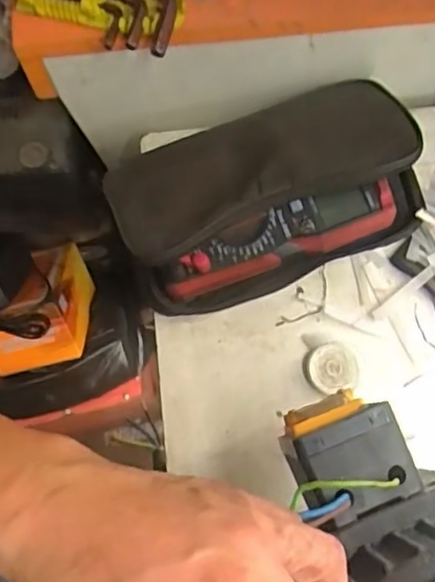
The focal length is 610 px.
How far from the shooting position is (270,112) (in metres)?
0.484

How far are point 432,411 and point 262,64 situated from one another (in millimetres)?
297

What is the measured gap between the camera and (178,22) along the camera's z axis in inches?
16.44

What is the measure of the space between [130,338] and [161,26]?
0.455 meters

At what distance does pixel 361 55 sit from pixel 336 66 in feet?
0.071

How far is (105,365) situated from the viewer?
2.475ft

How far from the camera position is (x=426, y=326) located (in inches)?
18.81

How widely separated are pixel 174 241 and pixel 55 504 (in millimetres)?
221

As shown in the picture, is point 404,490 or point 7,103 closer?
point 404,490

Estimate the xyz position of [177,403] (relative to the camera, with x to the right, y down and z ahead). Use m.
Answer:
(-0.030, 0.086, 0.474)

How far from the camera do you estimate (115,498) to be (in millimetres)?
237

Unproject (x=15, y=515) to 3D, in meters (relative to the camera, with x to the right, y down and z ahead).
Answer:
(-0.074, 0.082, 0.229)

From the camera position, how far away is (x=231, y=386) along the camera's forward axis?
0.476 metres

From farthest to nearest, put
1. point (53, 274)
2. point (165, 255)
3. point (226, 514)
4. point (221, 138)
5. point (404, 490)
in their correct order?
1. point (53, 274)
2. point (221, 138)
3. point (165, 255)
4. point (404, 490)
5. point (226, 514)

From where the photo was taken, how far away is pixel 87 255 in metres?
0.878

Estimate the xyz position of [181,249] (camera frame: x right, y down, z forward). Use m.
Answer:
(-0.025, -0.028, 0.419)

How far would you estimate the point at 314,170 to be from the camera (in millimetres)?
430

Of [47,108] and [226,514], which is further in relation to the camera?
[47,108]

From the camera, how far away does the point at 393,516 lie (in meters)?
0.309

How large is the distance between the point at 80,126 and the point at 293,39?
202 mm

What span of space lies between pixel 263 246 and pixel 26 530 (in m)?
0.279

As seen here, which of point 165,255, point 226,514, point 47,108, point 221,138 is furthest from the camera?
point 47,108

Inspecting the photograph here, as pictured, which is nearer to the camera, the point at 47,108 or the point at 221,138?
the point at 221,138
